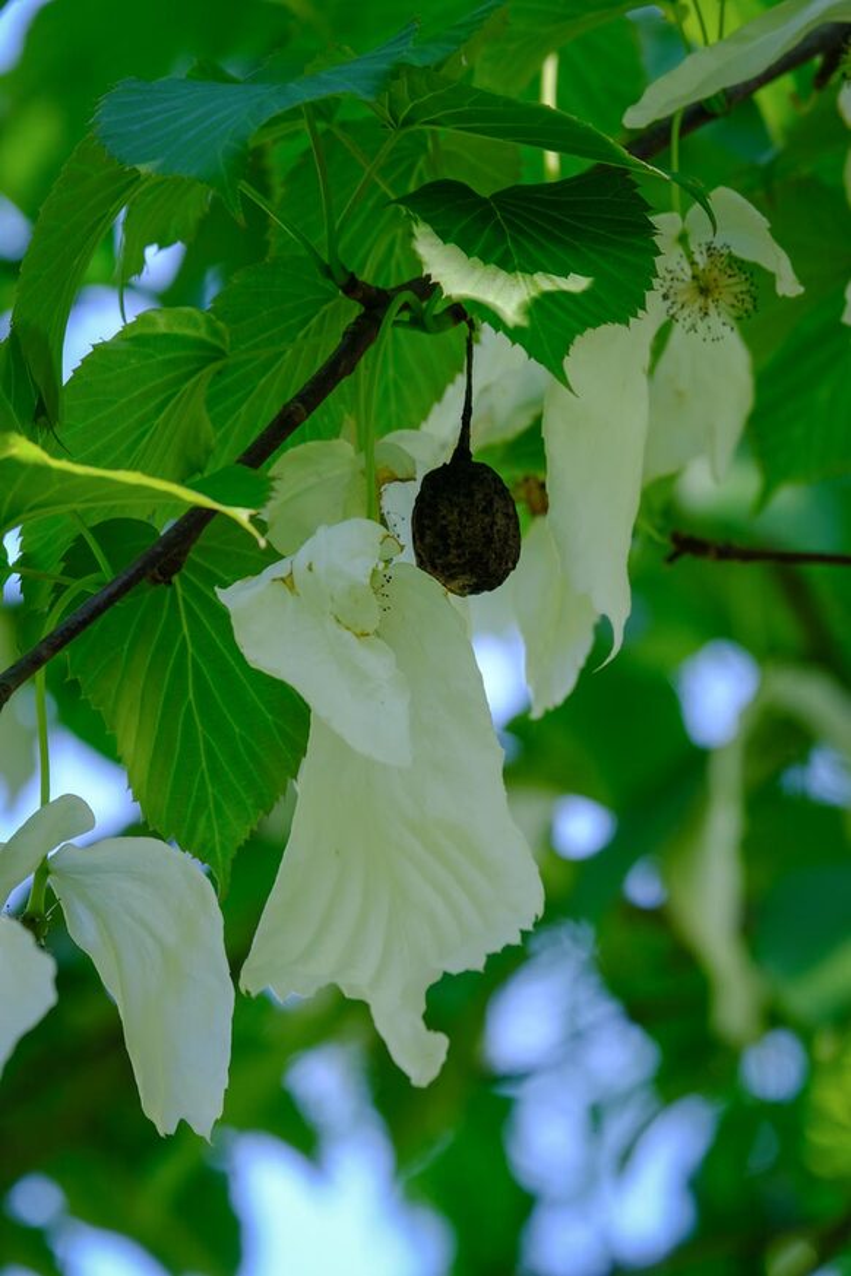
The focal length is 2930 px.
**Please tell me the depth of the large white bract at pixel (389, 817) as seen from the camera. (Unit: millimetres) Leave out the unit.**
662

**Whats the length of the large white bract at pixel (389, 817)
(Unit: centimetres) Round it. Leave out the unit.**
13

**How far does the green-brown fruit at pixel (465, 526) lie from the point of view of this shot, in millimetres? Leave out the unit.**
685

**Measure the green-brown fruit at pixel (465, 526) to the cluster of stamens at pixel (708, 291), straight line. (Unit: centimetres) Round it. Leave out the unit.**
13

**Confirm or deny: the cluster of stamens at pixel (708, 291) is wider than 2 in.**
No.

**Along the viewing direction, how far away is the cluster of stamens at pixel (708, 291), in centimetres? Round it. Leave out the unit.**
78

